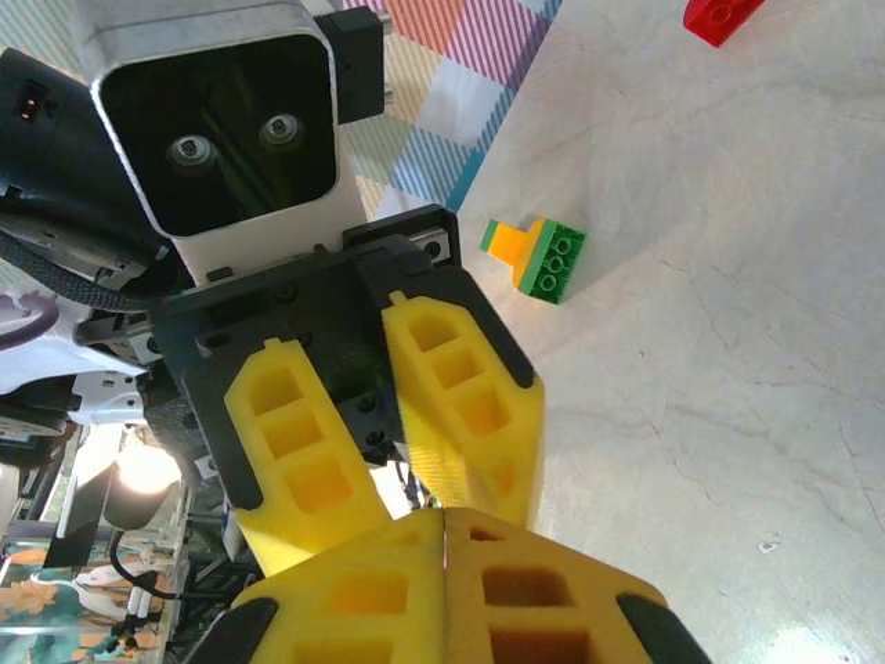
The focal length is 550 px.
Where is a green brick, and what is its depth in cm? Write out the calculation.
Location: (557, 249)
Edges: (539, 298), (566, 227)
Apparent size = √((566 - 539)² + (298 - 227)²) = 76 px
Actual size ≈ 6.3 cm
Depth = focal length · actual size / apparent size = 550 · 6.3 / 76 = 45.6 cm
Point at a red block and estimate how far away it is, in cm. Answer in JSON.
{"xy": [705, 24], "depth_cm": 34.8}
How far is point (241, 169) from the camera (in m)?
0.122
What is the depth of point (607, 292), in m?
0.407
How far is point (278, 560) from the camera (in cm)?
10.1
